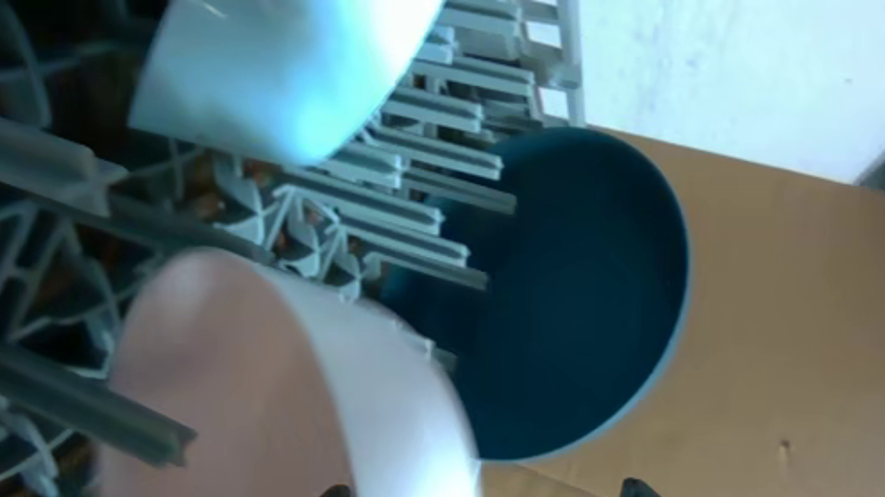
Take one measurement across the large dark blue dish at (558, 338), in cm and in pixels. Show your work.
True size ~ 15.8 cm
Opposite edges: (450, 351), (678, 206)
Size in pixels = sqrt((678 - 450)**2 + (351 - 206)**2) = 270 px
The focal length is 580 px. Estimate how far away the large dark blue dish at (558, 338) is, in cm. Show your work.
Distance from the camera = focal length * true size / size in pixels = 580 * 15.8 / 270 = 33.9 cm
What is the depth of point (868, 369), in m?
0.576
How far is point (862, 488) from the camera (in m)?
0.558
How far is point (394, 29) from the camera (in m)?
0.139
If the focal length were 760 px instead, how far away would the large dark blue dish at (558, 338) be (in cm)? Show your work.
Distance from the camera = focal length * true size / size in pixels = 760 * 15.8 / 270 = 44.5 cm
